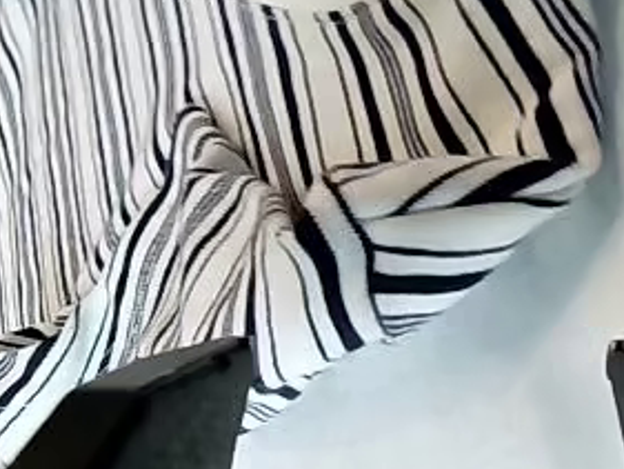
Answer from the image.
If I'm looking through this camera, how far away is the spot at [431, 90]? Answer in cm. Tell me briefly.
Looking through the camera, the spot at [431, 90] is about 15.5 centimetres away.
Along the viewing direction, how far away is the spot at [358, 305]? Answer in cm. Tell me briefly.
The estimated depth of the spot at [358, 305] from the camera is 13.0 centimetres.
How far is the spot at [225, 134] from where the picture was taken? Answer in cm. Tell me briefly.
The depth of the spot at [225, 134] is 21.5 centimetres.
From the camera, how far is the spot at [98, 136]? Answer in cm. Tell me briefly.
From the viewpoint of this photo, the spot at [98, 136] is 28.4 centimetres away.
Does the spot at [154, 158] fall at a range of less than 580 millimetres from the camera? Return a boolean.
True
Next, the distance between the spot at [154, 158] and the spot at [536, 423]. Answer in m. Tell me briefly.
The real-world distance between the spot at [154, 158] and the spot at [536, 423] is approximately 0.166 metres.
